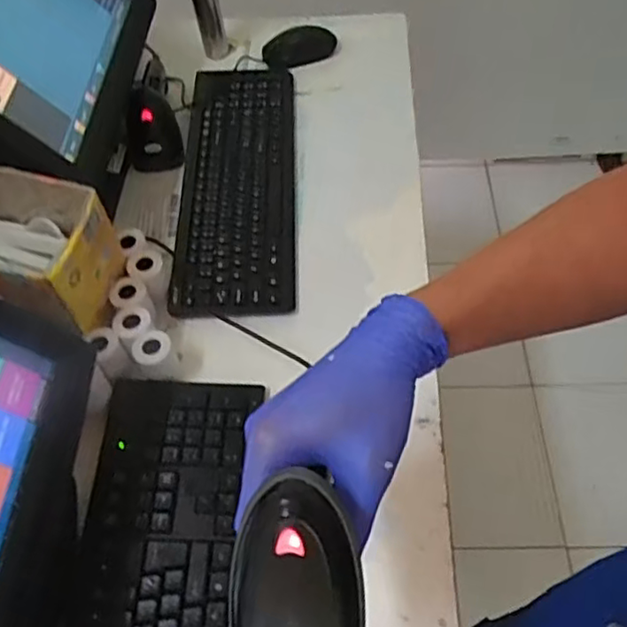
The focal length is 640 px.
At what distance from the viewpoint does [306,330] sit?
2.223 feet

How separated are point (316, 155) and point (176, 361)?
0.32m

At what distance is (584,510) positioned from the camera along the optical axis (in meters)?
1.31

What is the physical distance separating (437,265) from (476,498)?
0.65 meters

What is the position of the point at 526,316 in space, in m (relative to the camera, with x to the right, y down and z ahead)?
(0.134, 0.002, 0.401)

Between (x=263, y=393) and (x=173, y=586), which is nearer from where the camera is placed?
(x=173, y=586)

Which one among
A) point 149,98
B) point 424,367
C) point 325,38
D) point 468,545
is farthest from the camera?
point 468,545

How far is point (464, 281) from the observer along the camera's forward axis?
0.38 meters

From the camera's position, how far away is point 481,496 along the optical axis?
132.9cm

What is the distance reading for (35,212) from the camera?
0.64 meters

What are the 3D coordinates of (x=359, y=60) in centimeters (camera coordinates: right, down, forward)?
(6.6, -35.9, 90.7)

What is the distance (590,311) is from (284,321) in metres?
0.34

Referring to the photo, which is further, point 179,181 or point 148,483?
point 179,181

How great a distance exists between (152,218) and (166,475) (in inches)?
13.05

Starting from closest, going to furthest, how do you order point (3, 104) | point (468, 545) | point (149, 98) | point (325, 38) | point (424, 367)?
point (424, 367) < point (3, 104) < point (149, 98) < point (325, 38) < point (468, 545)

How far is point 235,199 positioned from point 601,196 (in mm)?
451

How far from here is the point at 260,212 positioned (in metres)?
0.73

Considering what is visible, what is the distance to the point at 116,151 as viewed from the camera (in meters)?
0.77

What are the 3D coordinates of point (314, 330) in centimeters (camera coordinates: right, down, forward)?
(0.1, 1.8, 67.8)

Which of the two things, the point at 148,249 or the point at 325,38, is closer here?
the point at 148,249

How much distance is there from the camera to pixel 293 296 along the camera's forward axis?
690mm

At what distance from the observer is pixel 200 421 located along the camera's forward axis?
603 mm

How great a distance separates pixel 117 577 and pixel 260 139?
0.51m
